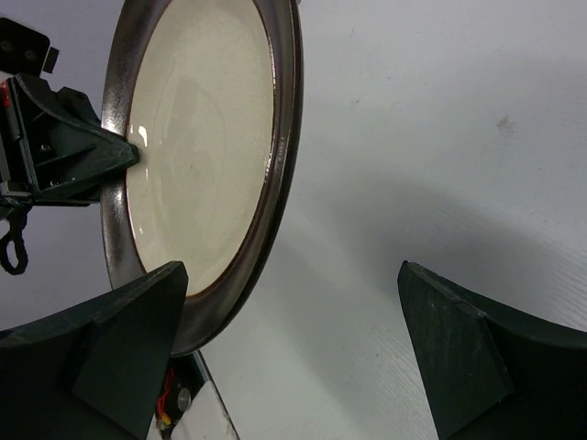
With respect to the gripper, is the plate at <197, 137> located on the left or on the right?
Answer:
left
How far must the end effector move forward until its tips are level with the plate at <197, 137> in inches? Number only.
Answer:
3.1
